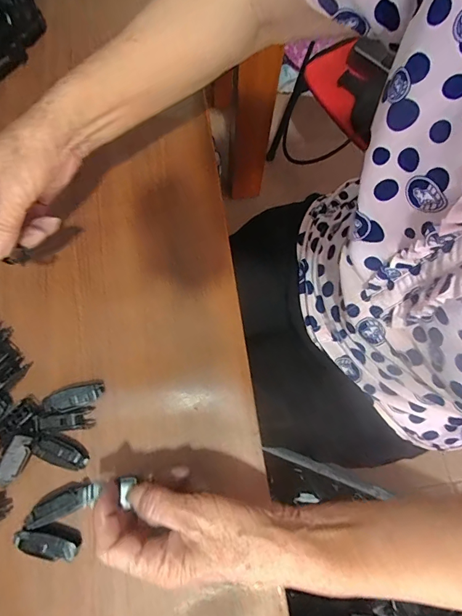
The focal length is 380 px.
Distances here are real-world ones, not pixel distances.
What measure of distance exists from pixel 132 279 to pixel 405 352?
0.898 feet

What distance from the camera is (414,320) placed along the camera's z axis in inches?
13.05

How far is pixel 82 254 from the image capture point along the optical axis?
39.1cm

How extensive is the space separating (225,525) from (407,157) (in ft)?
0.909

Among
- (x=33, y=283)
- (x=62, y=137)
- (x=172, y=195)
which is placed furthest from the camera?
(x=172, y=195)

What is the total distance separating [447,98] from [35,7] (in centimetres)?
51.1

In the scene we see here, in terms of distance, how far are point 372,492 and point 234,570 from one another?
1.472 ft

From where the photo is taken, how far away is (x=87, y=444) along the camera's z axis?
1.077 feet

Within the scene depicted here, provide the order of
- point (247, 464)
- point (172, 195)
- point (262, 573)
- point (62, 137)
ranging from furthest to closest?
point (172, 195) > point (247, 464) > point (62, 137) > point (262, 573)

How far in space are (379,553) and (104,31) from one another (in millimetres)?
682

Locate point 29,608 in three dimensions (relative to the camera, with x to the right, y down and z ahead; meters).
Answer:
(-0.155, 0.232, 0.296)

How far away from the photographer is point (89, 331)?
36.6cm

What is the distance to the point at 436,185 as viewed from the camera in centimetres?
26.3

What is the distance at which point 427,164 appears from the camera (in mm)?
266

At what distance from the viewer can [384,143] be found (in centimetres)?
27.4

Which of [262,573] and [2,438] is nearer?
[262,573]

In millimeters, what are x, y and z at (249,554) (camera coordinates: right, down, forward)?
(11, 149, 231)

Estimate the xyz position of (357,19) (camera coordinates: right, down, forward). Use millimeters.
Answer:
(98, -224, 297)

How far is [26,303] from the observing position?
371mm

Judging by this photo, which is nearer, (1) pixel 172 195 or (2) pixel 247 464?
(2) pixel 247 464

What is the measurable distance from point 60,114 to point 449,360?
1.178ft

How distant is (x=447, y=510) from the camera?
27.9 cm
